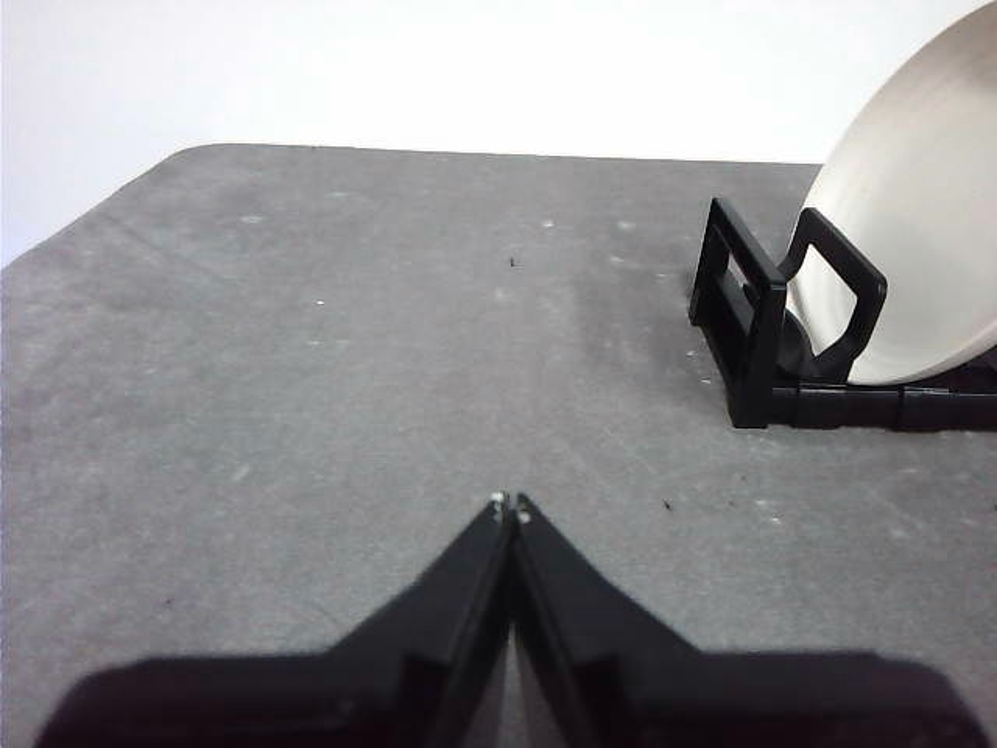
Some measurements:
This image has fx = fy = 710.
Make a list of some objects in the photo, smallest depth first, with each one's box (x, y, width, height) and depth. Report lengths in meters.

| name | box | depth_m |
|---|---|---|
| black dish rack | [689, 198, 308, 232] | 0.342 |
| white plate | [790, 2, 207, 383] | 0.399 |

